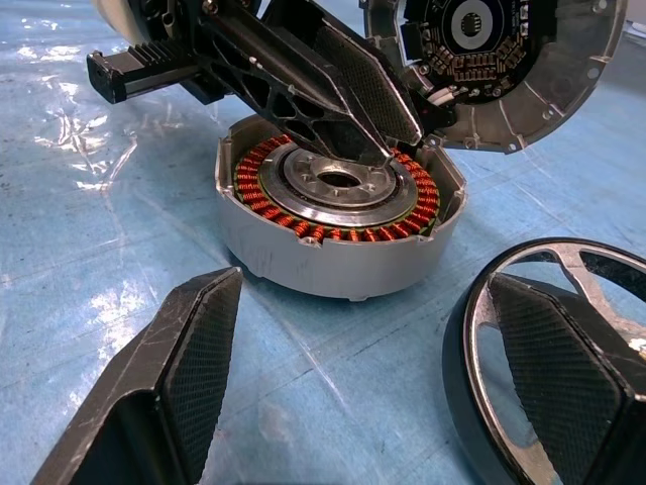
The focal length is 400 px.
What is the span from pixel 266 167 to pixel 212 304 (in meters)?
0.078

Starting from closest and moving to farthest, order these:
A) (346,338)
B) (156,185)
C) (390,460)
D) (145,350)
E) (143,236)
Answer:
(145,350) < (390,460) < (346,338) < (143,236) < (156,185)

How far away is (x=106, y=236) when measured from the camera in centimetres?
15.0

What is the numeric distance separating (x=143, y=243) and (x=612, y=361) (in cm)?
14.4

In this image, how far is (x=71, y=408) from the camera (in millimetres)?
102

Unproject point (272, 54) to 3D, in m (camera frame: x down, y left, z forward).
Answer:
(-0.055, 0.014, 0.114)

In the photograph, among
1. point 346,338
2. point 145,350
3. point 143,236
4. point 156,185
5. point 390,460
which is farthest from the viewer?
point 156,185

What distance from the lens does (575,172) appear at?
0.757 feet

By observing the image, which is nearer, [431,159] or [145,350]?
[145,350]

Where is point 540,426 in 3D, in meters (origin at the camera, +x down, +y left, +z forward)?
(0.037, -0.044, 0.079)

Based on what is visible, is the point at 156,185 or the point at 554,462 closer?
the point at 554,462

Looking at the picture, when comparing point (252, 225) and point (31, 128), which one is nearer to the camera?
point (252, 225)

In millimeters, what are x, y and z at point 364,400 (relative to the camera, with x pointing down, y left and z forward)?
(45, -13, 114)

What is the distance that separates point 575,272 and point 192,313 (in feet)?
0.354

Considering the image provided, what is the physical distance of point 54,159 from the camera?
18.3 centimetres

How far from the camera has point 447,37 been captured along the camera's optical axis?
14.1 centimetres

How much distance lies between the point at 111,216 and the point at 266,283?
7.2 cm

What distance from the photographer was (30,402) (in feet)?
0.333

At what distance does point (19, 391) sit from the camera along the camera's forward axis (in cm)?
10.3

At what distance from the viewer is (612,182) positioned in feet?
0.741

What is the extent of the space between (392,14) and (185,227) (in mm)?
115

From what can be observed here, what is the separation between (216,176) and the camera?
5.14 inches

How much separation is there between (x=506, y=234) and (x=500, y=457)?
0.374ft
